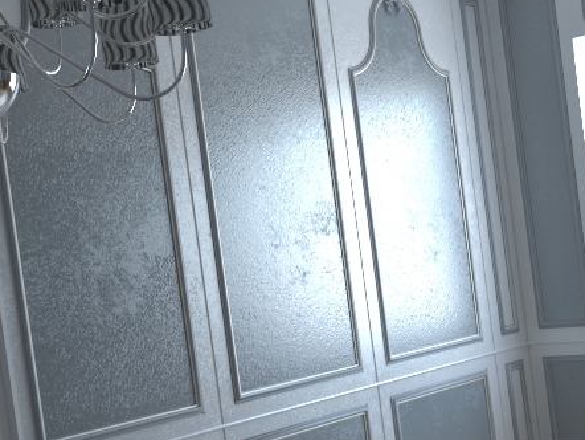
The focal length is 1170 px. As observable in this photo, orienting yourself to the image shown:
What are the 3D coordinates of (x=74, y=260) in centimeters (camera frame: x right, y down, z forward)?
(-82, 15, 442)

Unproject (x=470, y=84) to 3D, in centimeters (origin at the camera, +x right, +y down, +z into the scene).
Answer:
(96, -73, 644)

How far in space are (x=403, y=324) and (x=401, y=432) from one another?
0.53 m

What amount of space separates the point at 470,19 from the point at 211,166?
7.17 ft

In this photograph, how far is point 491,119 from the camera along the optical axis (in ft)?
21.4

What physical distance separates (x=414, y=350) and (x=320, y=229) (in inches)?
34.1

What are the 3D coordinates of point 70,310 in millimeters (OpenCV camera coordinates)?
(-833, 340, 4373)

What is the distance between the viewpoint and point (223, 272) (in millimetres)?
4943

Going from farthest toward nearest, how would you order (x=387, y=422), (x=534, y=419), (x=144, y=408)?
(x=534, y=419)
(x=387, y=422)
(x=144, y=408)

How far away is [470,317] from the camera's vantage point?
20.4 feet

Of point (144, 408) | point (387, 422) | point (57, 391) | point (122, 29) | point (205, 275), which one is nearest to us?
point (122, 29)

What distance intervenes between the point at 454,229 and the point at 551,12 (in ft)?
4.14

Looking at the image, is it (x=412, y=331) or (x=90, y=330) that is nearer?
(x=90, y=330)

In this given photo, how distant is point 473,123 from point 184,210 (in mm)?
2176

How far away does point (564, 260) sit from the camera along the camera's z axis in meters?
6.40

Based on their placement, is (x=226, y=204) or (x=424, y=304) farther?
(x=424, y=304)

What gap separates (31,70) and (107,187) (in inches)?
20.9

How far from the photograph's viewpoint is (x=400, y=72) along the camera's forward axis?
6.01 m

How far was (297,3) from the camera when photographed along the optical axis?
5.50 metres

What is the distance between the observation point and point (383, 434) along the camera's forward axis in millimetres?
5605

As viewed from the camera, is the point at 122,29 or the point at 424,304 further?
the point at 424,304

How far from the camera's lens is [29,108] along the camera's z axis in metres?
4.35

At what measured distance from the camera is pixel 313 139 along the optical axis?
17.9 feet
